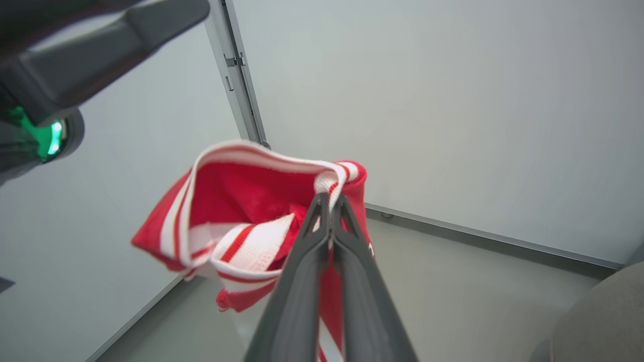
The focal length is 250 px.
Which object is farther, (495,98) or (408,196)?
(408,196)

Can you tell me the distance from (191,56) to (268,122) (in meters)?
0.273

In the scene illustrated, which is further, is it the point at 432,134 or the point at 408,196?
the point at 408,196

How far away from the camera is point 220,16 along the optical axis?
0.583 meters

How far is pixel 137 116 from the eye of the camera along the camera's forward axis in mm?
448

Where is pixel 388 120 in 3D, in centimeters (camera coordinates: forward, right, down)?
(56.7, 15.4, -14.0)

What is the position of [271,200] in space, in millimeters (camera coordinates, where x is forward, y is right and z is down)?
(145, -29, 12)

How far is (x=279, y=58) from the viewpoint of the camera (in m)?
0.609

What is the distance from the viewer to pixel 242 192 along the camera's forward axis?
0.471 ft

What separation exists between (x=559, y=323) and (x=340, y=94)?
1.907 feet

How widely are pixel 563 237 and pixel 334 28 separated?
0.667 meters

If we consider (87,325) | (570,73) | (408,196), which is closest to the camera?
(570,73)

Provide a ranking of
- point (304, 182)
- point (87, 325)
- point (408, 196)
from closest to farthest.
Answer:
point (304, 182) → point (87, 325) → point (408, 196)

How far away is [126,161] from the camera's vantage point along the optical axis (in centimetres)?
44.7

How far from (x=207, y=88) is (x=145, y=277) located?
0.439 m

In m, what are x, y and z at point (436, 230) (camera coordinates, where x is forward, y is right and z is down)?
(0.725, 0.342, 0.146)

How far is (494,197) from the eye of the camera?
0.543m

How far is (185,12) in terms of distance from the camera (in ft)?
0.342

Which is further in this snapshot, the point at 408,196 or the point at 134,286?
the point at 408,196

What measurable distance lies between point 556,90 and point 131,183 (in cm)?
78.1

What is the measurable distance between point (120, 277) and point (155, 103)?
0.353 meters

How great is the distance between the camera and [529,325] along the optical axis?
1.590ft

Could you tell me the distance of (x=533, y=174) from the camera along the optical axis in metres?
0.481
